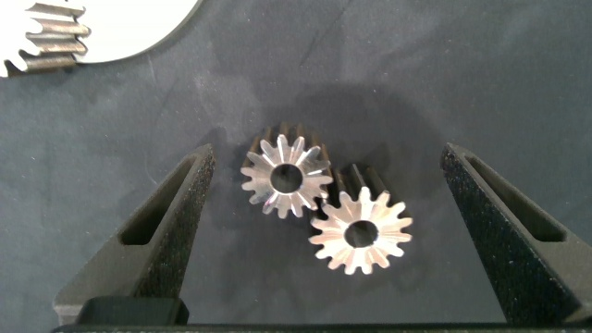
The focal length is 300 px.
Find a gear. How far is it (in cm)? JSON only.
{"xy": [360, 230], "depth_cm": 15.1}
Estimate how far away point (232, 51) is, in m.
0.14
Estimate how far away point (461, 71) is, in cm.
14.5
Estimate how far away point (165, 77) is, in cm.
14.4
